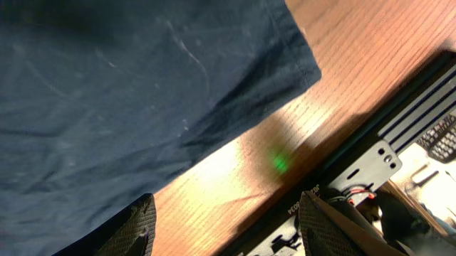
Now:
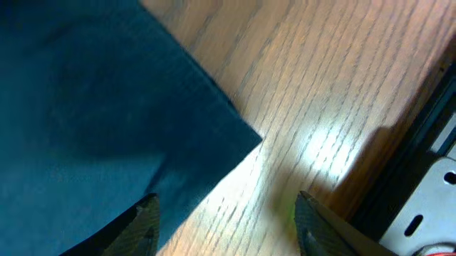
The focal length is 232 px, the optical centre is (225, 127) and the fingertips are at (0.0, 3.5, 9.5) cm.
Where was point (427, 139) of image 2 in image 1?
[377, 126]
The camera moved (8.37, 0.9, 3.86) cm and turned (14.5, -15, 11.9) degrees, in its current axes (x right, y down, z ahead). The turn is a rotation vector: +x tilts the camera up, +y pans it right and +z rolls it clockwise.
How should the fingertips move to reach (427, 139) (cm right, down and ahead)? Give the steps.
In image 1: (377, 126)
Lens distortion: small
With the camera's turn undone = (377, 126) rotated by (-14.5, 15, -11.9) degrees = (490, 145)
Parallax in x = 490 - 427 = 63 px
Pixels from centre = 490 - 225 = 265 px
Depth = (focal length * move right - pixels from centre * move ahead) / parallax = (232 * 8.37 - 265 * 3.86) / 63 = (1941.84 - 1022.9) / 63 = 918.94 / 63 = 14.6 cm
Right of the camera = (x - centre x) * depth / focal length = (427 - 225) * 14.6 / 232 = 12.7 cm
Down from the camera = (y - centre y) * depth / focal length = (139 - 127) * 14.6 / 232 = 0.8 cm
Offset = (right, down, depth) - fingertips = (12.7, 0.8, 14.6) - (0.0, 3.5, 9.5) = (12.7, -2.7, 5.1) cm
Is that point where the fingertips would close? no
